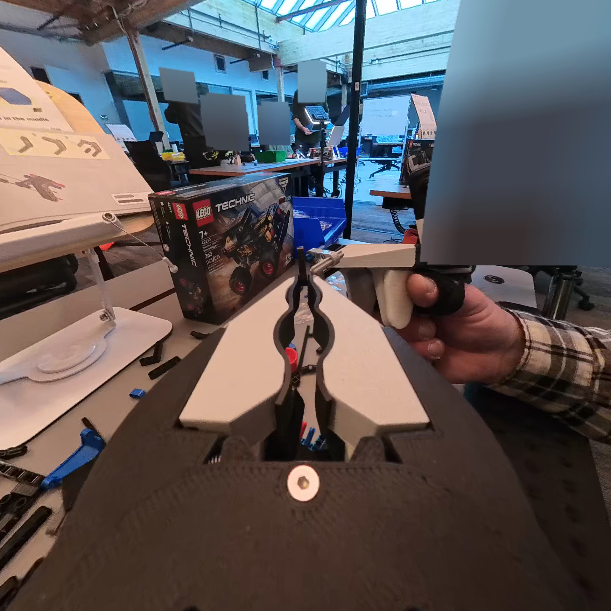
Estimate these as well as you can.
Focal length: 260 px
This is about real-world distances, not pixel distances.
What's the straight distance from point <56, 190> over to point <191, 324>? No need to be exact.
Answer:
roughly 22 cm
Which is the closer of the two, point <273, 155> or point <271, 338>?
Answer:
Going with point <271, 338>.
Could you figure out which of point <264, 153> and point <191, 324> is farther away?
Answer:
Point <264, 153> is more distant.
Depth-wise, which is further back, point <215, 173> or point <349, 179>?
Answer:
Point <215, 173> is further away.
How far is point <349, 179> from point <273, 155>? No need to be exact.
Answer:
Estimated: 169 cm.
If I'm looking through this camera, how far away is point <56, 190>? No need to be exact.
Answer:
Maybe 28 cm.
Please give distance of point <264, 153> from point <215, 173>. No need to be exact.
Answer:
The distance is about 82 cm.
